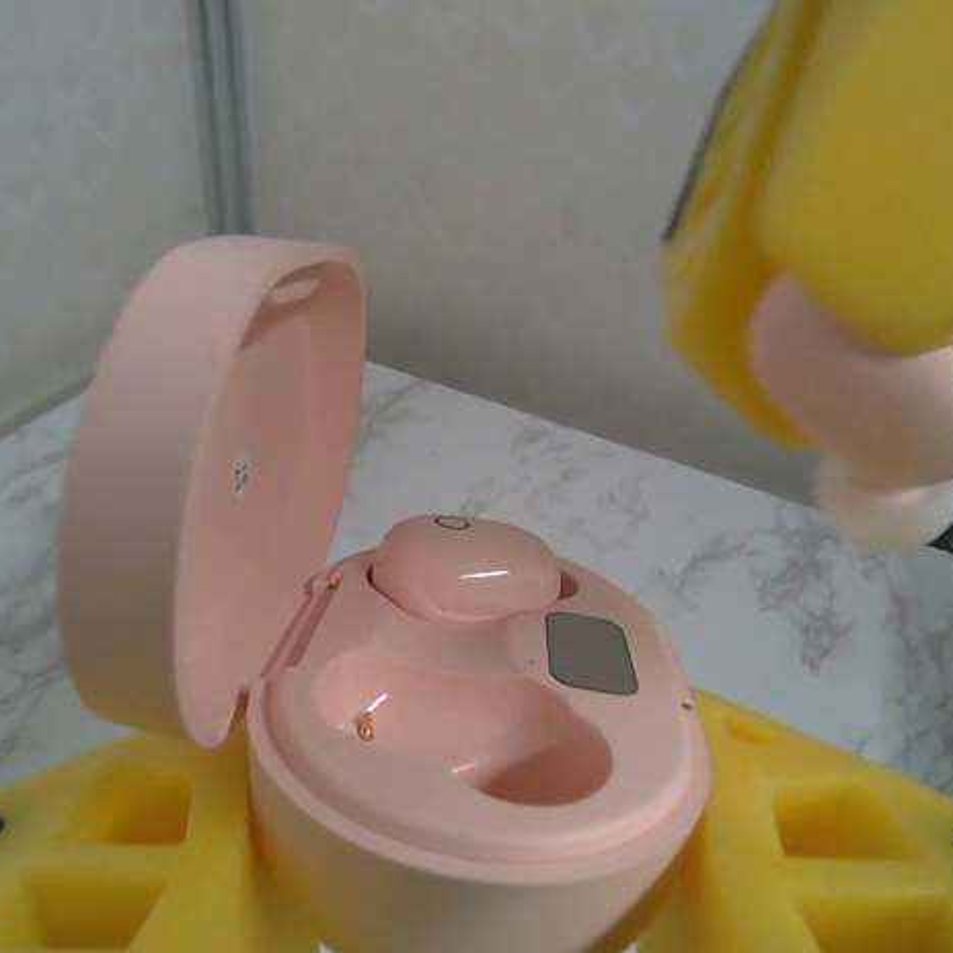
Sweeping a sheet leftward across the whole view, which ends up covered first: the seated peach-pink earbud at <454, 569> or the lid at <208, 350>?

the seated peach-pink earbud

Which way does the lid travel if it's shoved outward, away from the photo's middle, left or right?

left

